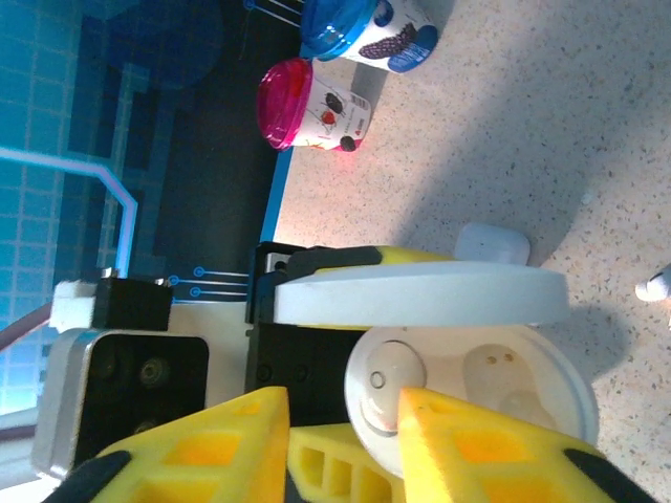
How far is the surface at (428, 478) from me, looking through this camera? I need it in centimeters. 6.6 centimeters.
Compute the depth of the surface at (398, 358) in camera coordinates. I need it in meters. About 0.101 meters from the camera.
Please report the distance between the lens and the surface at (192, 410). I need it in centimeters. I'd estimate 13.1 centimeters.
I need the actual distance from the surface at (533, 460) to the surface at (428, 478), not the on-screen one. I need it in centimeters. They're about 1.6 centimeters apart.
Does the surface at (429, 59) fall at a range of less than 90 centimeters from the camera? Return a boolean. true
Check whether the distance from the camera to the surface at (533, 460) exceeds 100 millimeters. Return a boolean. false
